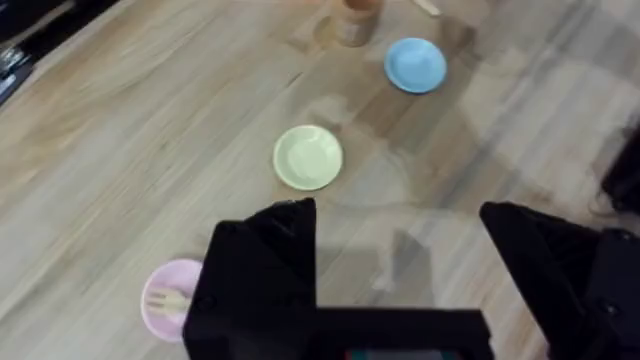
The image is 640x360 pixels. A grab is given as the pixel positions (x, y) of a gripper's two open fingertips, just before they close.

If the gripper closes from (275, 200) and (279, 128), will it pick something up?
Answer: No

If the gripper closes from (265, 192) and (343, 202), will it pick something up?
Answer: No

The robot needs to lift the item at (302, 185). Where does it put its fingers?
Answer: [[269, 154], [345, 165]]

